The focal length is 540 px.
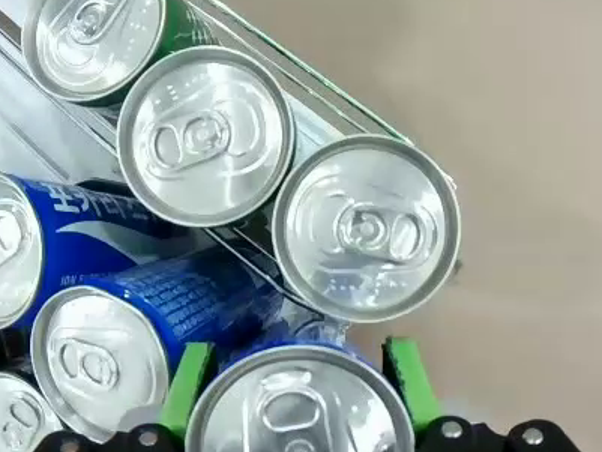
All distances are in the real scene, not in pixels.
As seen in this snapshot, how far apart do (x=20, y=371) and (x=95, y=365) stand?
5.3cm

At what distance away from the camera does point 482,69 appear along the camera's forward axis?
282 mm

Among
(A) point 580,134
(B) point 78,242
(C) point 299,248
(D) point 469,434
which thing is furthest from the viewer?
(A) point 580,134

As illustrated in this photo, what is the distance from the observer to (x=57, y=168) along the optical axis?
295mm

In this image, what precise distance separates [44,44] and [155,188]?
0.208 feet

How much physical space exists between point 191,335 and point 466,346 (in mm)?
180

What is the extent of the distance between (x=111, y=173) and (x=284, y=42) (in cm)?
12.2

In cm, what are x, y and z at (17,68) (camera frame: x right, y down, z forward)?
(-17.8, -9.6, 29.5)

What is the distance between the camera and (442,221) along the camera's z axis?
0.482 ft

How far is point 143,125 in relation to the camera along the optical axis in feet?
0.494

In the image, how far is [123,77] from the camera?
152 millimetres

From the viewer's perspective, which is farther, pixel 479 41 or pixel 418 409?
pixel 479 41

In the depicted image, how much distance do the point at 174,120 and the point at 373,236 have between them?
0.065 metres

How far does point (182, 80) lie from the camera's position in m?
0.150

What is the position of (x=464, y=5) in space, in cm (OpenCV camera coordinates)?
(9.4, -12.5, 28.0)

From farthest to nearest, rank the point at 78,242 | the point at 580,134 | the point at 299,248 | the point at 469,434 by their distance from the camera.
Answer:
the point at 580,134 > the point at 78,242 > the point at 299,248 > the point at 469,434

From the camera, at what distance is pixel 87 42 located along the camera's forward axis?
151mm

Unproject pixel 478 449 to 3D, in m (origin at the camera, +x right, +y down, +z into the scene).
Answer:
(0.036, 0.046, 0.100)

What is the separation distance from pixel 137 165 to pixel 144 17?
46 mm

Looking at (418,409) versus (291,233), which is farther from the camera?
(291,233)

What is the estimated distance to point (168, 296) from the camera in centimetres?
16.9

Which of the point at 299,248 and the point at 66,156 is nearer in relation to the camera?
the point at 299,248

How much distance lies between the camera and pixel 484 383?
289 millimetres
